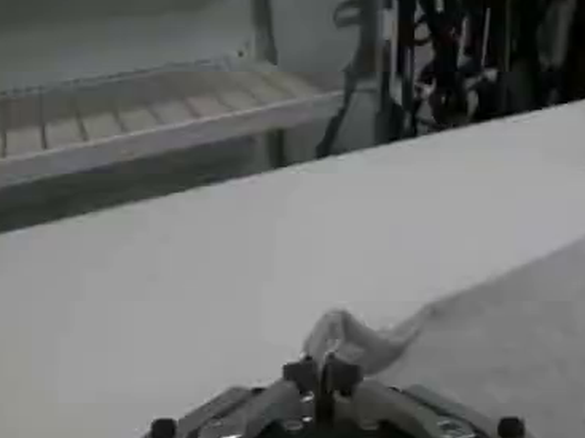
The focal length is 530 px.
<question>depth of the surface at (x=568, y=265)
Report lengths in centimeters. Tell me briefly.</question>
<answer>Maybe 33.7 cm.</answer>
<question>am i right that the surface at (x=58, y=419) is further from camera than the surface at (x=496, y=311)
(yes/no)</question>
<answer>no</answer>
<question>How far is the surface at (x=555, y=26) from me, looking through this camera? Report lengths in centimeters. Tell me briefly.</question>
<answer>Roughly 145.4 cm.</answer>
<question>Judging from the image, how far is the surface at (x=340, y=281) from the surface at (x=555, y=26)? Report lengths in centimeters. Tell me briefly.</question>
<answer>Close to 142.3 cm.</answer>
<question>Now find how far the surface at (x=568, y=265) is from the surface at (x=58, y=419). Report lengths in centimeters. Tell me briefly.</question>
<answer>About 31.2 cm apart.</answer>
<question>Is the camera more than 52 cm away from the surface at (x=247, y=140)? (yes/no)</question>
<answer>yes</answer>
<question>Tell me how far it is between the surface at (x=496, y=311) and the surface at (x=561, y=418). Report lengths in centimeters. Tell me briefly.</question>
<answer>I get 8.8 cm.</answer>
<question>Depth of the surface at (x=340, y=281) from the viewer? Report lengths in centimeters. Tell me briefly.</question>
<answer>Looks like 34.0 cm.</answer>
